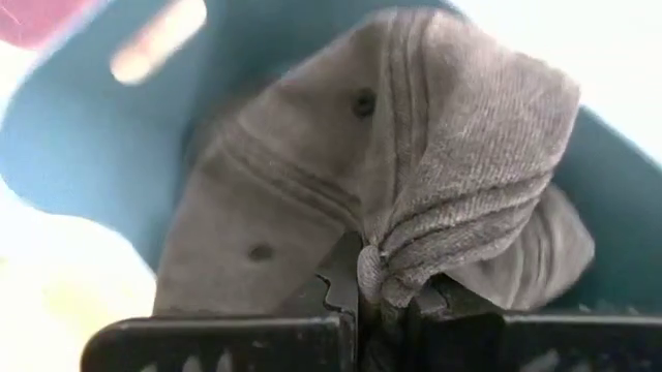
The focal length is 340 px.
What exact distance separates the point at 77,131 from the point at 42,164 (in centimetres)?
2.4

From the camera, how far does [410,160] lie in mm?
93

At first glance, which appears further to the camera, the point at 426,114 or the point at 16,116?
the point at 16,116

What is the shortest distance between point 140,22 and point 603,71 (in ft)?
1.078

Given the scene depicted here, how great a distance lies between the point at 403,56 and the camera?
10.5cm

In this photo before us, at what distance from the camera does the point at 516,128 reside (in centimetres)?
8.4

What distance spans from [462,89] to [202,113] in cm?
19.0

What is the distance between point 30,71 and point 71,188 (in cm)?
5.4

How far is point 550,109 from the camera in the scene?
3.34 inches

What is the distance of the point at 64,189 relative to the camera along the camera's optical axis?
6.27 inches

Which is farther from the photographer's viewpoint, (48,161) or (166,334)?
(48,161)

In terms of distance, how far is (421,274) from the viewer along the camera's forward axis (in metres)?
0.072

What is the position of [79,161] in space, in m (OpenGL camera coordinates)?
(-0.131, 0.012, -0.168)

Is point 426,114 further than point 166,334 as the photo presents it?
Yes

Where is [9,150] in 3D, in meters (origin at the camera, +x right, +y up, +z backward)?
(-0.140, 0.015, -0.142)

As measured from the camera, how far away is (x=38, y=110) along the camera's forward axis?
152 millimetres

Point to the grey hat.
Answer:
[415,186]

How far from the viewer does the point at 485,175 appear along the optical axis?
0.080 metres
